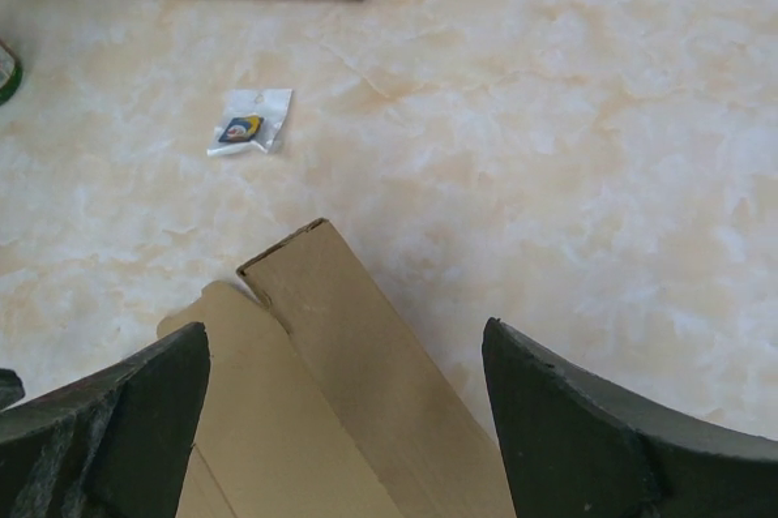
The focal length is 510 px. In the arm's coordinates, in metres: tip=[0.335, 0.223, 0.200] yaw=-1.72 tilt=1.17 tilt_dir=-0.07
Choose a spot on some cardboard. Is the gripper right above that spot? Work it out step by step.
Cardboard: pixel (341, 457)
Going straight down, the gripper lands at: (382, 363)
Error right in the picture ≈ -0.037 m
Error up in the picture ≈ -0.047 m
Picture right, in the arm's axes = (cos(yaw), sin(yaw)) = (cos(-1.72), sin(-1.72)) = (-0.149, -0.989)
Picture up, in the arm's axes = (-sin(yaw), cos(yaw)) = (0.989, -0.149)
Move = error right × picture right + error up × picture up = -0.037 × (-0.149, -0.989) + (-0.047) × (0.989, -0.149) = (-0.041, 0.044) m
Target = tip + move = (0.335, 0.223) + (-0.041, 0.044) = (0.294, 0.267) m
Distance to move = √((-0.041)² + 0.044²) = 0.060 m
Lined up (within 0.02 m)? 0.060 ≥ 0.02, so no
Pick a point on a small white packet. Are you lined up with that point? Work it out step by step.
Small white packet: pixel (251, 121)
Going straight down, the gripper lands at: (382, 363)
Error right in the picture ≈ -0.102 m
Error up in the picture ≈ 0.180 m
Picture right, in the arm's axes = (cos(yaw), sin(yaw)) = (cos(-1.72), sin(-1.72)) = (-0.149, -0.989)
Picture up, in the arm's axes = (-sin(yaw), cos(yaw)) = (0.989, -0.149)
Move = error right × picture right + error up × picture up = -0.102 × (-0.149, -0.989) + 0.180 × (0.989, -0.149) = (0.193, 0.074) m
Target = tip + move = (0.335, 0.223) + (0.193, 0.074) = (0.528, 0.297) m
Distance to move = √(0.193² + 0.074²) = 0.207 m
Lined up (within 0.02 m)? 0.207 ≥ 0.02, so no
